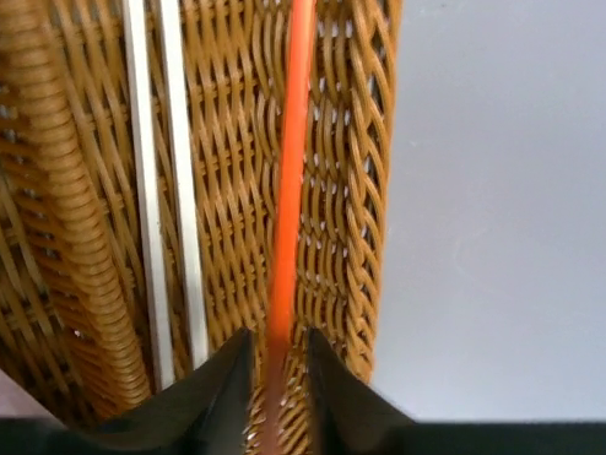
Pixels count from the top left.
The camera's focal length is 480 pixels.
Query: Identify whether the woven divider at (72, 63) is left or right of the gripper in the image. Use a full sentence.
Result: To bring the tool in line with the woven divider at (72, 63), nudge it left.
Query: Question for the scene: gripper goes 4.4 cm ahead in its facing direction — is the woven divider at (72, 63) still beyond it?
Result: yes
